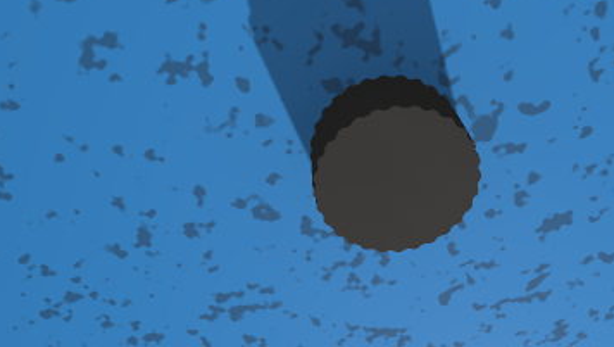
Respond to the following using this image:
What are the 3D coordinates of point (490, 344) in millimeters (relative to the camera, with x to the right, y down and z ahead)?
(73, 68, 224)

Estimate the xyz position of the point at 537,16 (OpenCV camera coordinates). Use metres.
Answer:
(0.064, -0.043, 0.162)

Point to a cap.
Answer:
(392, 164)

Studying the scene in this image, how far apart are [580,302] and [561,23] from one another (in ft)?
0.359

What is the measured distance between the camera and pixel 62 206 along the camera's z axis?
188mm

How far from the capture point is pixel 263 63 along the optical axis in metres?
0.167

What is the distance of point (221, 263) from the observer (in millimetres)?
201

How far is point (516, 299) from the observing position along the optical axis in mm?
213

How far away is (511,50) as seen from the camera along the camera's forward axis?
16.6 centimetres

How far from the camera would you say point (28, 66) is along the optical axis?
0.544 ft

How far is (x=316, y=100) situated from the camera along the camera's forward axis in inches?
6.79

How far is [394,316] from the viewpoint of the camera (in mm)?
215
